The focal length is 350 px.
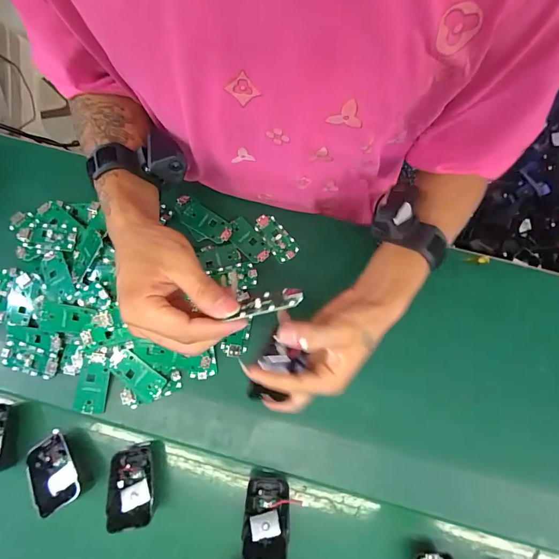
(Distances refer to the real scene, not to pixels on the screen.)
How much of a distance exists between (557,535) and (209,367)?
0.402m

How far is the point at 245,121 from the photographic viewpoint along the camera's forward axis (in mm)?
287

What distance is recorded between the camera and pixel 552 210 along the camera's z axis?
667mm

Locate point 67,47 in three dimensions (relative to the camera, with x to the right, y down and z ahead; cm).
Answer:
(-17.8, -19.4, 29.5)

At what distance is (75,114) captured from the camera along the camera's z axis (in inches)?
14.09

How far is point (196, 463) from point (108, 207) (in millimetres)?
279

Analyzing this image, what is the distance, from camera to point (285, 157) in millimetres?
321

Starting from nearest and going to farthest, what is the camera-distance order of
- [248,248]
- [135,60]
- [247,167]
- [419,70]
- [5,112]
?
[419,70], [135,60], [247,167], [248,248], [5,112]

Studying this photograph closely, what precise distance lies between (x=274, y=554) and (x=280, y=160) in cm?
37.0

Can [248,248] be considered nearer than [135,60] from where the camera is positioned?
No

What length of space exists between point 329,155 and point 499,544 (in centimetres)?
43.6

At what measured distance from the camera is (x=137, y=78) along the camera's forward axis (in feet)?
0.942

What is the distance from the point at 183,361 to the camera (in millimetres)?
383

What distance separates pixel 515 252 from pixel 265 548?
0.615 metres

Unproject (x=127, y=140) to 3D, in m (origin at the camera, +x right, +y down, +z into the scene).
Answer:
(-0.151, -0.139, 0.351)

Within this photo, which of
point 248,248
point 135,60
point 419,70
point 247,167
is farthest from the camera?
point 248,248

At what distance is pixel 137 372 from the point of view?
38.1cm

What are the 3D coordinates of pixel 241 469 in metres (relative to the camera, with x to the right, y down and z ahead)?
(-0.041, 0.206, 0.383)

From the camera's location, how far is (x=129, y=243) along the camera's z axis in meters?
0.267

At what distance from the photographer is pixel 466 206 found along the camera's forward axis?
364 mm

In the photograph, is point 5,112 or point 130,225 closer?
point 130,225

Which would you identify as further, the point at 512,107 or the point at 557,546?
the point at 557,546

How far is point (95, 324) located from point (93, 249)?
8.1 cm
